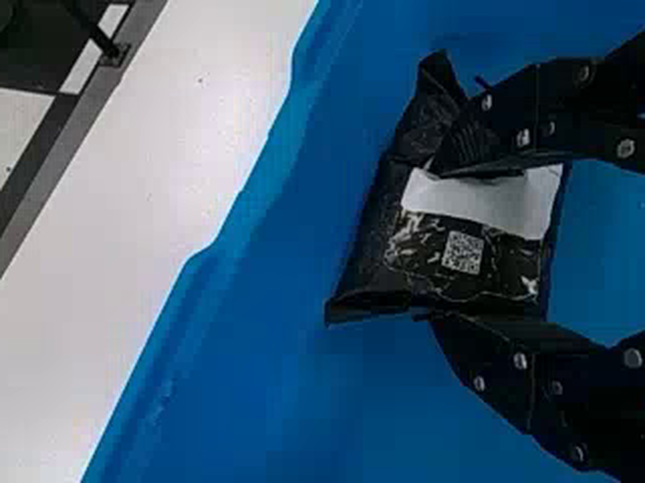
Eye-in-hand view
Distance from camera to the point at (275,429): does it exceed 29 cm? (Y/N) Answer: N
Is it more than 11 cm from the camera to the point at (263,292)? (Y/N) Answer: Y
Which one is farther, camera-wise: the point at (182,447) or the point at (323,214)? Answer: the point at (323,214)
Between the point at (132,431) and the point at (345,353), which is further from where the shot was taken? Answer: the point at (345,353)
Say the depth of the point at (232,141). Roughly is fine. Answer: 26 cm
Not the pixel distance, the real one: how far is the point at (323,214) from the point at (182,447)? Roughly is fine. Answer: 11 cm
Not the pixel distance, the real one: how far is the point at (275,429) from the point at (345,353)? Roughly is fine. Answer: 5 cm
